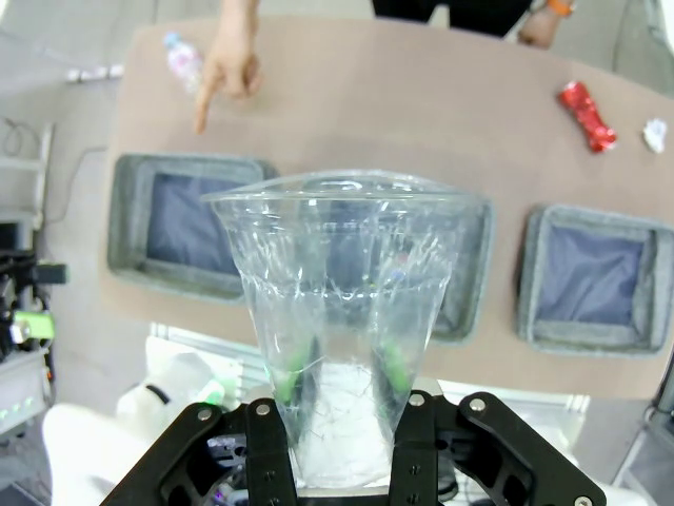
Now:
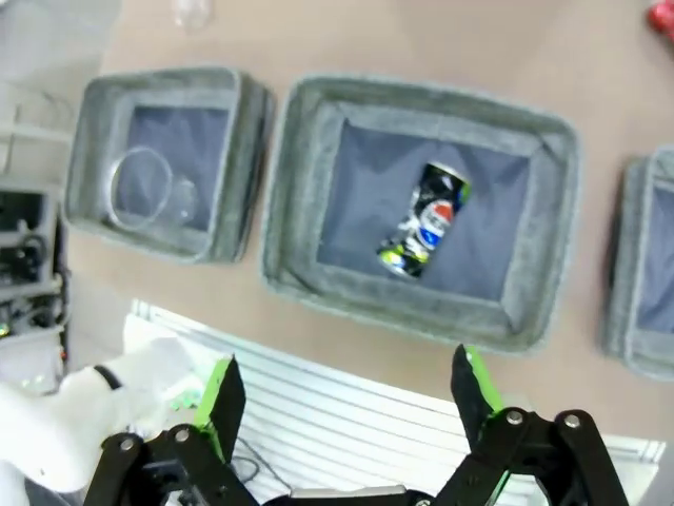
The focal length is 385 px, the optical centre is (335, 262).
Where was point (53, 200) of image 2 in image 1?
[27, 227]
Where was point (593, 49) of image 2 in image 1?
[510, 126]
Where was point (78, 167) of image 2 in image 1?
[115, 227]
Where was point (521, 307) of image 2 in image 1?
[457, 312]
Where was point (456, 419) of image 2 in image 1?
hidden
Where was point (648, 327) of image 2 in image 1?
[549, 318]
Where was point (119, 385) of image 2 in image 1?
[168, 399]
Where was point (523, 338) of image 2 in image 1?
[459, 333]
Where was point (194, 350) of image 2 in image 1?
[209, 359]
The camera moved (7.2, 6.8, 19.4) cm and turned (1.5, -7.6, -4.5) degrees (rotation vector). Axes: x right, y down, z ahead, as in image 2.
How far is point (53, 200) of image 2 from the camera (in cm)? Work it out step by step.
Match in image 1: (27, 227)
Lens distortion: too large to triangulate
Depth by eye ≈ 169.0 cm
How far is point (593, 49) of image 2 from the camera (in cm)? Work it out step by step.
Match in image 1: (510, 126)
Lens distortion: too large to triangulate
Depth by eye ≈ 32.8 cm
